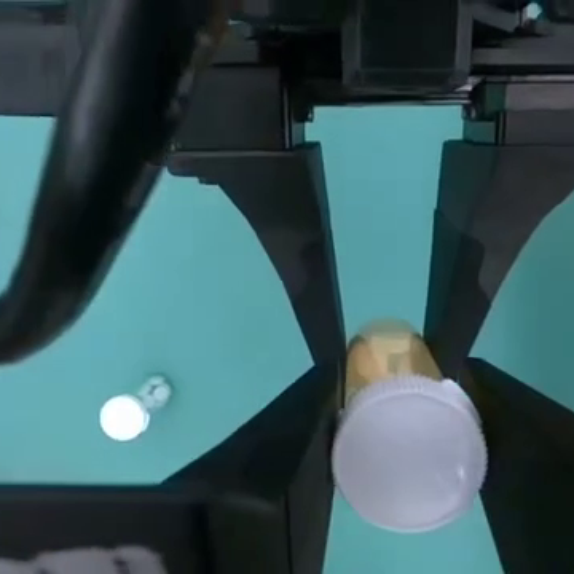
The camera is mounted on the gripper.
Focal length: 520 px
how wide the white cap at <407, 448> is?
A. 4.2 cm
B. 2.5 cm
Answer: B
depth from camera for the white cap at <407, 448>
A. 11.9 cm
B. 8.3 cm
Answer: B
